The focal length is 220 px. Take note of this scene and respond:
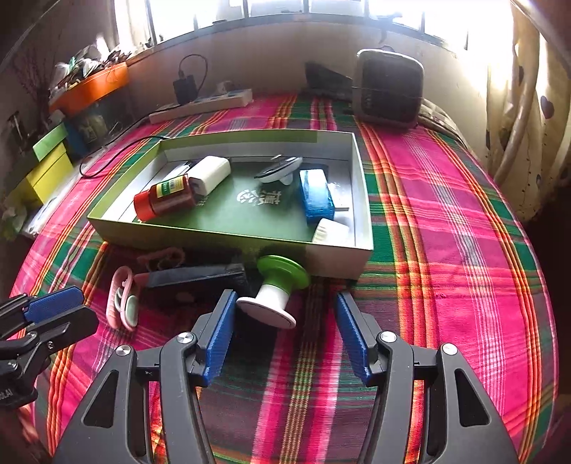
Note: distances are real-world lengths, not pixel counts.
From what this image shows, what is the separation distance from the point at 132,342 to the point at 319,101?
495 millimetres

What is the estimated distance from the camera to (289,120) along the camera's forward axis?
0.306 meters

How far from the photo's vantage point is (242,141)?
0.224 meters

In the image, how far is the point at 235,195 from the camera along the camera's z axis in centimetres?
19.8

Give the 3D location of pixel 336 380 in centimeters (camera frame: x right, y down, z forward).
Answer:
(2.9, 7.8, 10.1)

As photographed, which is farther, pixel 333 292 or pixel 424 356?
pixel 333 292

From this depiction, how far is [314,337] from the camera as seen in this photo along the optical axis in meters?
0.119

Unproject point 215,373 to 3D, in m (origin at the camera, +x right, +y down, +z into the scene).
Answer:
(-0.027, 0.052, 0.071)

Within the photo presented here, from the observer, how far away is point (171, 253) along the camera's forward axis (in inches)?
5.56

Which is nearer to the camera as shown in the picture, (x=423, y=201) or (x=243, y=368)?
(x=243, y=368)

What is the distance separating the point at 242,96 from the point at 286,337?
1.461ft

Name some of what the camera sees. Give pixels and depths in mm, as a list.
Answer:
- red-capped bottle [164,196]: 165 mm
- green box [358,169]: 169 mm
- pink clip [123,303]: 116 mm
- dark speaker [389,89]: 252 mm
- white block [211,173]: 194 mm
- black bar [196,278]: 117 mm

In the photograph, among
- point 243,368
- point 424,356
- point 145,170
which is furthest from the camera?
point 145,170

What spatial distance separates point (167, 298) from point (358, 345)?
0.371 feet

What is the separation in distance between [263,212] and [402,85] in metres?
0.299

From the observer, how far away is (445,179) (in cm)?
21.0

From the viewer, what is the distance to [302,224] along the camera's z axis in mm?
170

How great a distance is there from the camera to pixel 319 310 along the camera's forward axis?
12.9 cm
